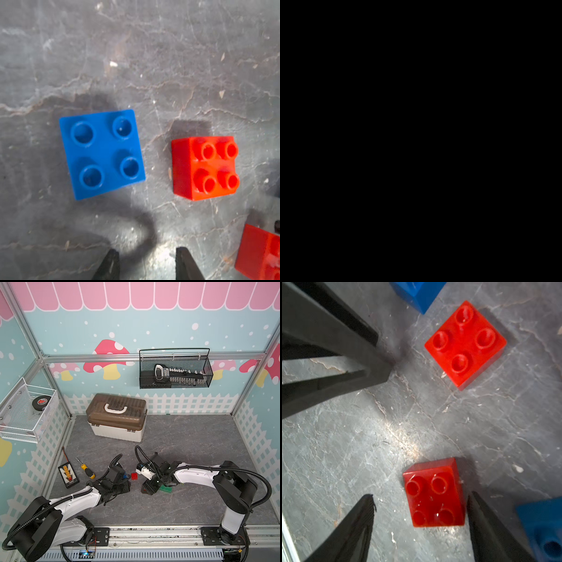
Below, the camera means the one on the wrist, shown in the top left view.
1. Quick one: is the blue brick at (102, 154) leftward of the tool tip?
yes
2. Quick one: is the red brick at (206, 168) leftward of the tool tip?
no
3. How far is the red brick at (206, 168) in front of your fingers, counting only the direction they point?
0.022 m
